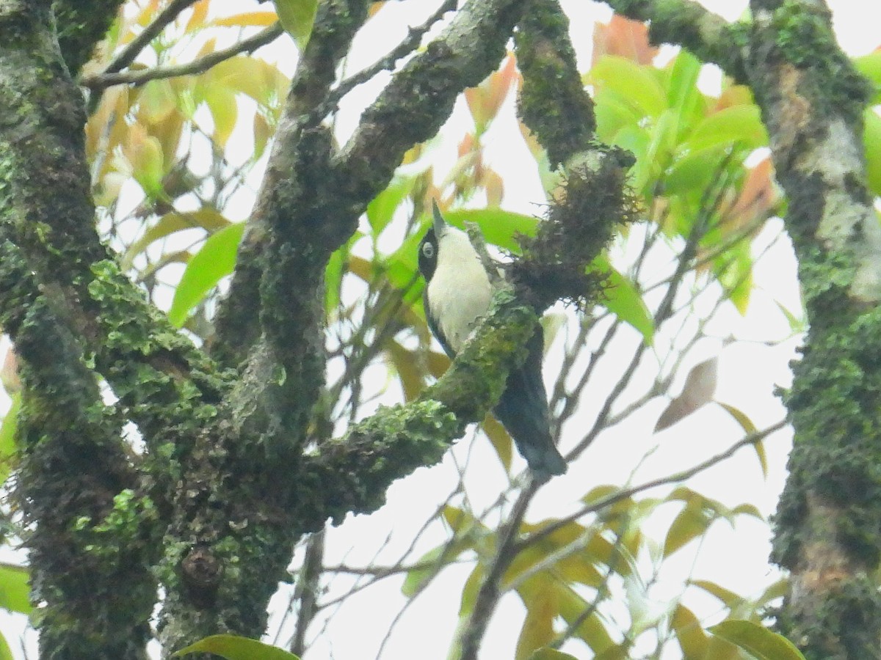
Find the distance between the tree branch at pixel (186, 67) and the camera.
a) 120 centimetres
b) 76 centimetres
b) 76 centimetres
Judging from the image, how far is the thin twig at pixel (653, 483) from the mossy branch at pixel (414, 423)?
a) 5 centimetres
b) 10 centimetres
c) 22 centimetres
c) 22 centimetres
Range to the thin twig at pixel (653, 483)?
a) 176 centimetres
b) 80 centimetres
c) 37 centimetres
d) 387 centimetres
b) 80 centimetres
